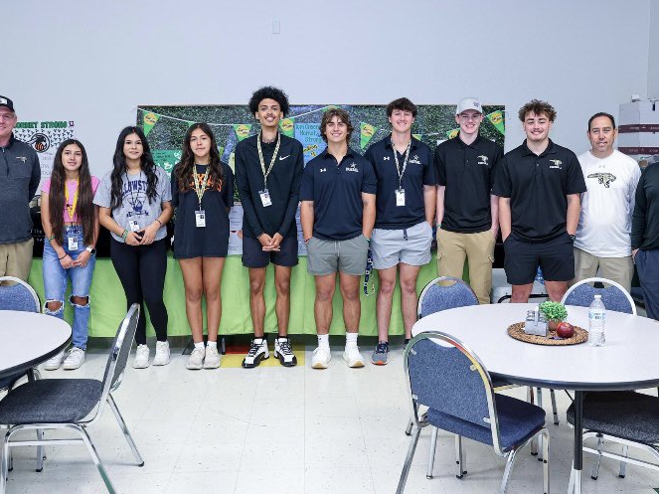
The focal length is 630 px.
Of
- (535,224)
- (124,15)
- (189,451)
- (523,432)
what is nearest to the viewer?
(523,432)

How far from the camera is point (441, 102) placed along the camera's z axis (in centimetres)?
621

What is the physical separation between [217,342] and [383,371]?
4.44ft

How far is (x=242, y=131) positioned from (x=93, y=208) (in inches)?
82.9

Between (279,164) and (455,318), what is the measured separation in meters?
1.91

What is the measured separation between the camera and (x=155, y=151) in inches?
239

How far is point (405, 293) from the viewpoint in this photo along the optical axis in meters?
4.48

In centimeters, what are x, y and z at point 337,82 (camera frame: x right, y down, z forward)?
(8, -161, 618)

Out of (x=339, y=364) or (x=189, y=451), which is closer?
(x=189, y=451)

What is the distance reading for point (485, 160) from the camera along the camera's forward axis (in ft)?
13.8

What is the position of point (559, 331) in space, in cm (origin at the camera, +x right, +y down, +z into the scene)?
(92, 34, 251)

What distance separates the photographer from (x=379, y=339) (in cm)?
454

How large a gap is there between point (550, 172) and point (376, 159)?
1140 mm

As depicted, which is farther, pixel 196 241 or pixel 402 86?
pixel 402 86

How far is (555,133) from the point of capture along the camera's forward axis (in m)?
6.34

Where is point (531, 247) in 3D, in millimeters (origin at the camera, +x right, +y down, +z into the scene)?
(1268, 0, 3944)

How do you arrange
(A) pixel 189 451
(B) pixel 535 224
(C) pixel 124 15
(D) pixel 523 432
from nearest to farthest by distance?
(D) pixel 523 432 → (A) pixel 189 451 → (B) pixel 535 224 → (C) pixel 124 15

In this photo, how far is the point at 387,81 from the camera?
6.19 m

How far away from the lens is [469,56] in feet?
20.4

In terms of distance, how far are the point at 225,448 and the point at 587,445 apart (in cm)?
180

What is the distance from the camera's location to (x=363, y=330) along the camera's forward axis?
4.70 metres

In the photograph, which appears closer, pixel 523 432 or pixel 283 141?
pixel 523 432

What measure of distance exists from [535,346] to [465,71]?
14.3ft
